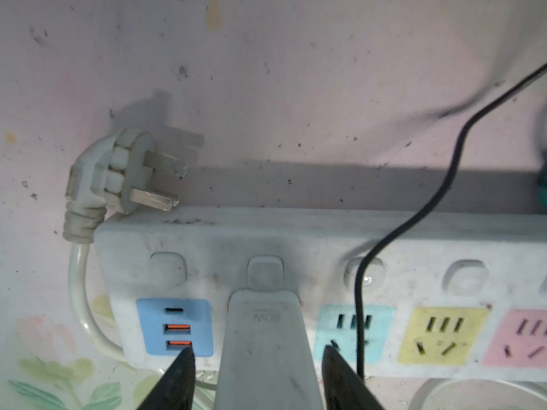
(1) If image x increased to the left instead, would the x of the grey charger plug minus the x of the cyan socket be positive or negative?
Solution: positive
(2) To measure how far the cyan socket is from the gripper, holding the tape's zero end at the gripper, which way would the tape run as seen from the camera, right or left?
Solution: right
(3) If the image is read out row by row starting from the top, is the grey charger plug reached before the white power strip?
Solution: no
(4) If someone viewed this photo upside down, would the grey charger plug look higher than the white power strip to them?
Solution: yes
